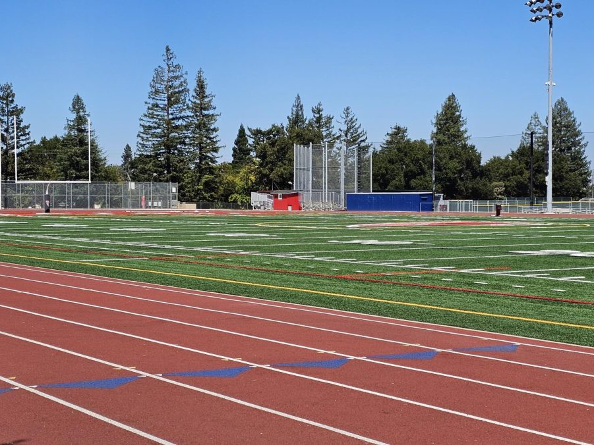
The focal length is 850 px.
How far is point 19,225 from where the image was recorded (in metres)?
42.2

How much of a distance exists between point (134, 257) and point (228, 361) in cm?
1418

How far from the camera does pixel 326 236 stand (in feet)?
103

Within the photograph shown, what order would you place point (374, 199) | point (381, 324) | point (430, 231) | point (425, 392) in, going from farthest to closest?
point (374, 199)
point (430, 231)
point (381, 324)
point (425, 392)

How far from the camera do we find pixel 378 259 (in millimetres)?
21148

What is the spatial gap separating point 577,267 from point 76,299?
36.3ft

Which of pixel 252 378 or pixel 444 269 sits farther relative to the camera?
pixel 444 269

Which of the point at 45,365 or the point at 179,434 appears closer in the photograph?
the point at 179,434

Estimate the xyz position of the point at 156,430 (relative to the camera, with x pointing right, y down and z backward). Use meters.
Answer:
(-0.97, 1.44, -5.93)

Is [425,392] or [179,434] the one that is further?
[425,392]

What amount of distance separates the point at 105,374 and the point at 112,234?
2662cm

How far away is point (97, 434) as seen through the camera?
5797 millimetres

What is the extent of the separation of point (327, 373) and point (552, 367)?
7.22ft

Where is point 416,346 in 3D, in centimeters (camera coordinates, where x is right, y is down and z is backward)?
(129, 135, -921)

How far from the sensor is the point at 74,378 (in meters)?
7.45

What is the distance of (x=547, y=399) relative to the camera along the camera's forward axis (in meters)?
6.80

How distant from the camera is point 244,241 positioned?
94.1 feet

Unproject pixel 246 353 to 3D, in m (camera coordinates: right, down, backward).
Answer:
(-0.51, 1.33, -8.65)

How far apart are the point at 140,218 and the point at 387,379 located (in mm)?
47667

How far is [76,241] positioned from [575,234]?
18.6m

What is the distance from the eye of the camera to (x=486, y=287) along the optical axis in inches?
589

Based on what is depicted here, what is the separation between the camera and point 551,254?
73.4ft

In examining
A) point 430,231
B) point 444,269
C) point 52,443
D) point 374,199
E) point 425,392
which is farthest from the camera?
point 374,199
